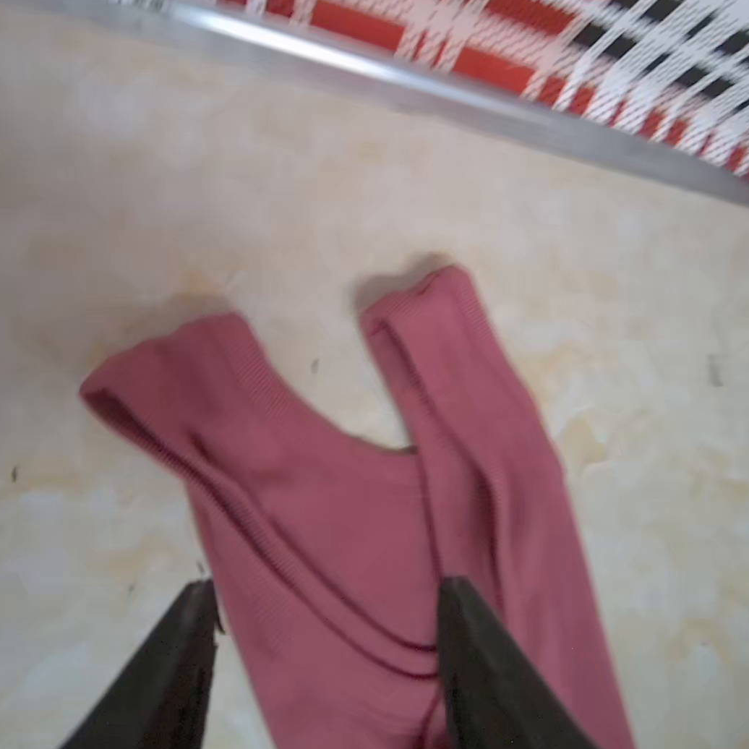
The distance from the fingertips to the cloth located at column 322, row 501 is 5.1 inches.
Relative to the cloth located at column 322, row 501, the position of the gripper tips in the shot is lower.
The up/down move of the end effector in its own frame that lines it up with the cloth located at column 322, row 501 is 3.0 inches down.
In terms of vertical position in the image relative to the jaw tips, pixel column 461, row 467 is further up.
